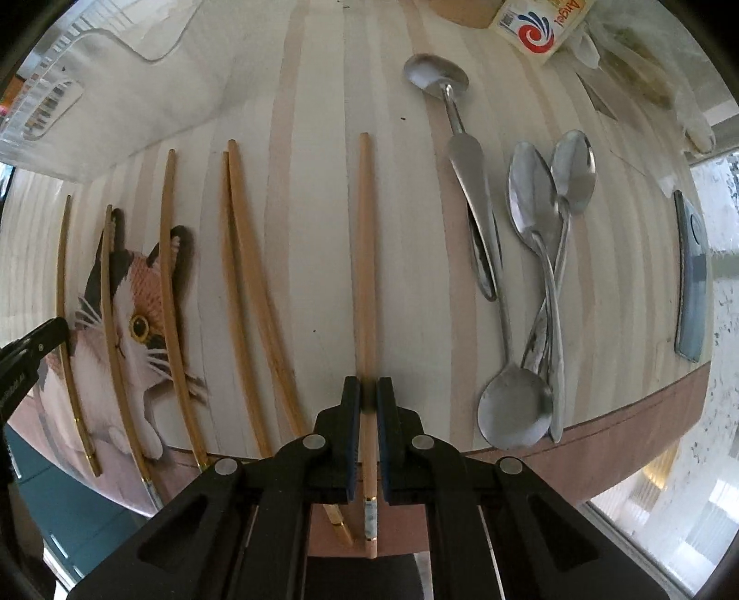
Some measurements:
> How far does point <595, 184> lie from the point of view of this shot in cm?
Estimated at 13 centimeters.
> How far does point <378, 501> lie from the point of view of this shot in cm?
Estimated at 13 centimeters.
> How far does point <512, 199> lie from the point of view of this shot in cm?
Estimated at 12 centimeters.
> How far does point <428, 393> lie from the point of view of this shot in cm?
Estimated at 13 centimeters.
